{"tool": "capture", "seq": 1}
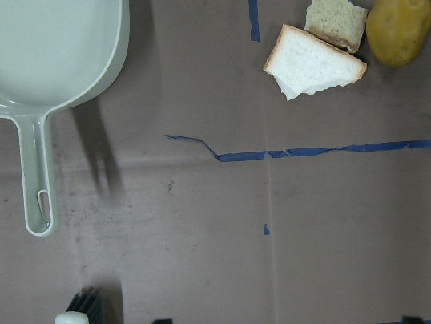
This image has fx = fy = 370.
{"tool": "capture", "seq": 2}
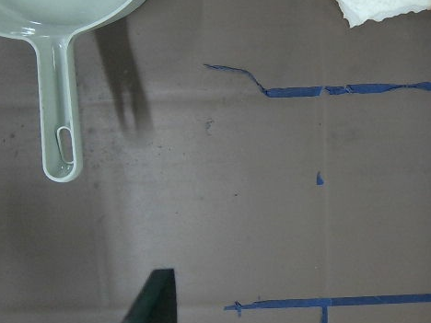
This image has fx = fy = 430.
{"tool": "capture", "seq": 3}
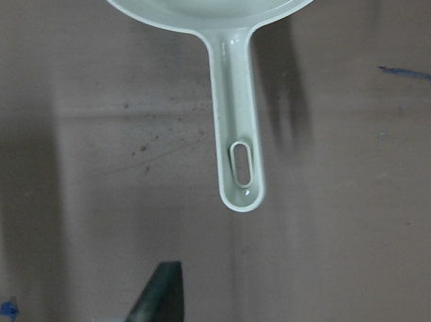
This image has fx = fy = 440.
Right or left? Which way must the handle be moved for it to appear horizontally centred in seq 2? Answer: right
